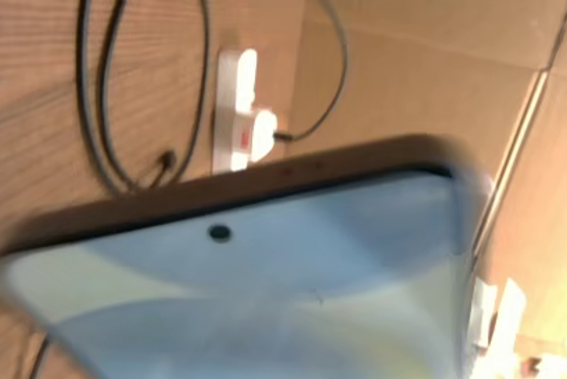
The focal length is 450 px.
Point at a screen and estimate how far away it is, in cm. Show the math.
Position in the image: (283, 306)
Endpoints: (33, 317), (466, 317)
Size in the image = 466 - 33 = 433 px
True size: about 7.1 cm
Depth = focal length * true size / size in the image = 450 * 7.1 / 433 = 7.4 cm
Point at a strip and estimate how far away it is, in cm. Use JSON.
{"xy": [236, 125], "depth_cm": 48.0}
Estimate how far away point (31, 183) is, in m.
0.242
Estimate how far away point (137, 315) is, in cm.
7.3
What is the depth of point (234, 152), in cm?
49.1
